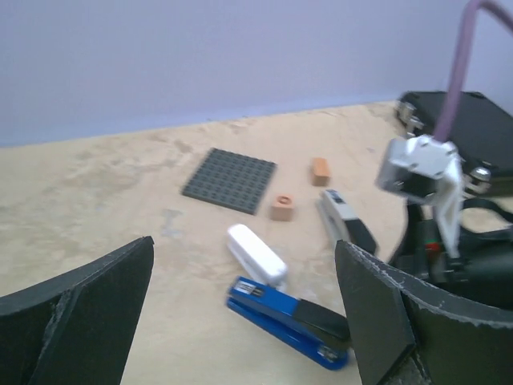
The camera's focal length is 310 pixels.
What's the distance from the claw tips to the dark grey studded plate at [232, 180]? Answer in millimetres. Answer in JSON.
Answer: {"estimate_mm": 386}
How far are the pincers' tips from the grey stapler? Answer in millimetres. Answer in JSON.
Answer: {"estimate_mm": 307}
